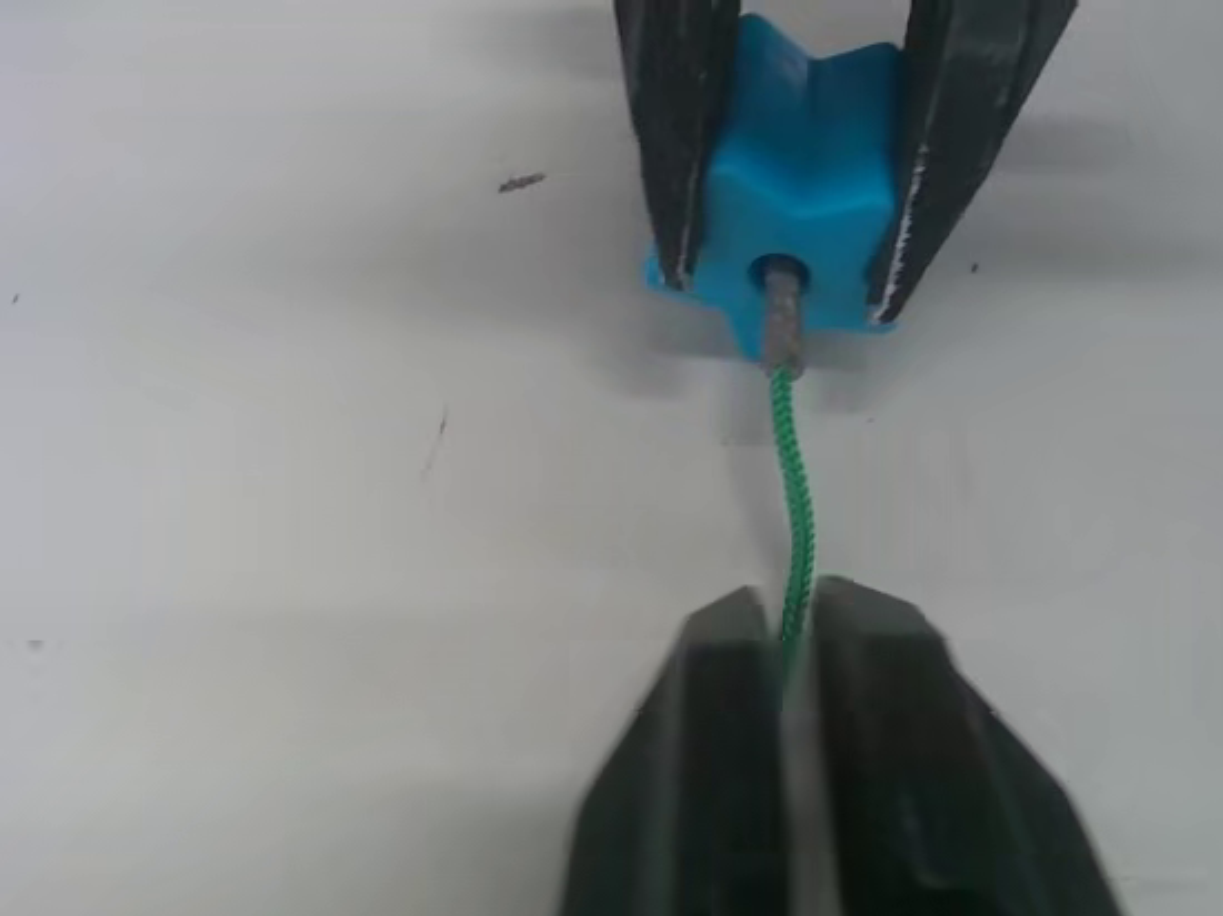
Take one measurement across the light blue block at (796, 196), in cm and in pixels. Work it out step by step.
Physical span ≈ 2.0 cm
Edge pixels: (708, 178), (893, 217)
Apparent span = √((893 − 708)² + (217 − 178)²) = 189 px
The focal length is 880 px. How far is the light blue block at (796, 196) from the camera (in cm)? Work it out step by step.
Depth = focal length × physical span / apparent span = 880 × 2.0 / 189 = 9.3 cm
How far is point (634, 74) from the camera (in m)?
0.09
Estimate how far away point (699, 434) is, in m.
0.11
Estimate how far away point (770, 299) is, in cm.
10.0
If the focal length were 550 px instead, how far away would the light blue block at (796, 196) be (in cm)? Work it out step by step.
Depth = focal length × physical span / apparent span = 550 × 2.0 / 189 = 5.8 cm
